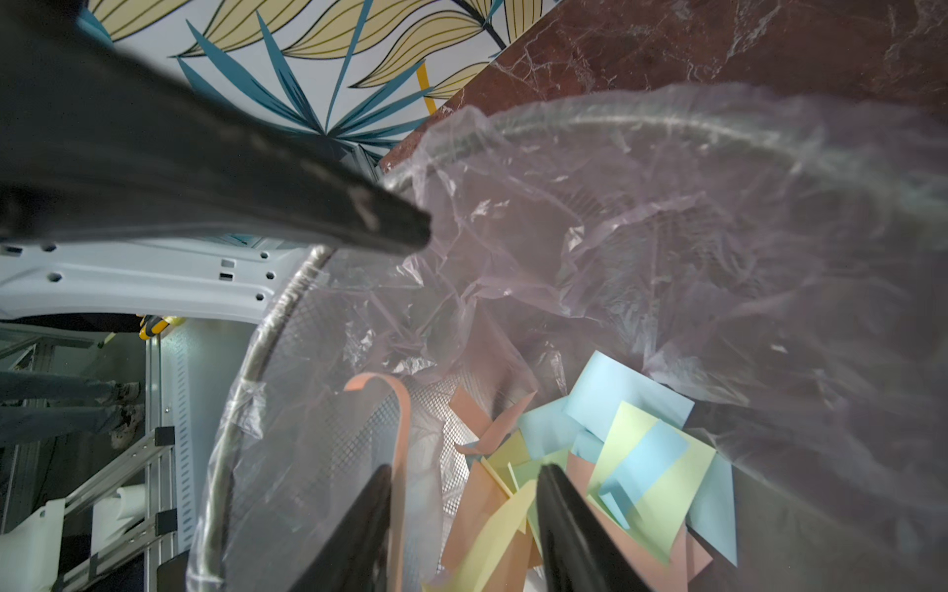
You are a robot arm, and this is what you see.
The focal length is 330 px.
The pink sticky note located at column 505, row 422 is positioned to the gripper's right.
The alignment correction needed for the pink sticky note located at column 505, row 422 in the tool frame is 3.0 cm to the right and 12.4 cm down.
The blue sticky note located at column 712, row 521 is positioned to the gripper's right.
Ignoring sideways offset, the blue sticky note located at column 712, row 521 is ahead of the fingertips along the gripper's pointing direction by 5.4 cm.
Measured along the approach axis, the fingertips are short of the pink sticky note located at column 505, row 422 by 13.7 cm.
